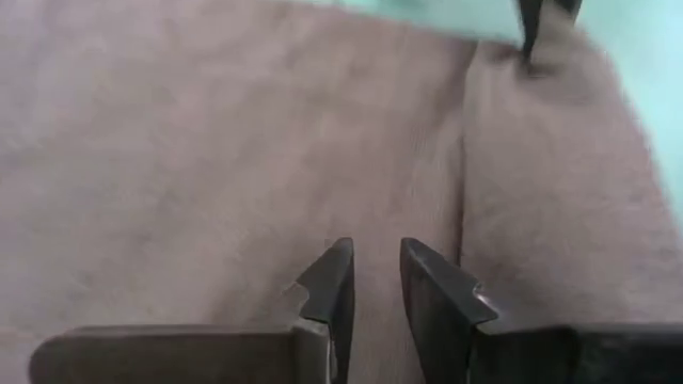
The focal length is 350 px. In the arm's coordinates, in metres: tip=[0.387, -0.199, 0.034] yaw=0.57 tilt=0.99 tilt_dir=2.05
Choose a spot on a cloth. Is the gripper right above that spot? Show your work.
Cloth: at (233, 129)
Going straight down, the gripper lands at: (360, 290)
Error right in the image ≈ -0.062 m
Error up in the image ≈ 0.079 m
Image right, in the arm's axes = (cos(yaw), sin(yaw)) = (cos(0.57), sin(0.57)) = (0.842, 0.540)
Image up, in the arm's axes = (-sin(yaw), cos(yaw)) = (-0.540, 0.842)
Move = error right * image right + error up * image up = -0.062 * (0.842, 0.540) + 0.079 * (-0.540, 0.842) = (-0.095, 0.033) m
New position = tip + move = (0.387, -0.199) + (-0.095, 0.033) = (0.292, -0.166) m
Distance to move = sqrt((-0.095)^2 + 0.033^2) = 0.101 m
Lined up (within 0.02 m)? 0.101 >= 0.02, so no
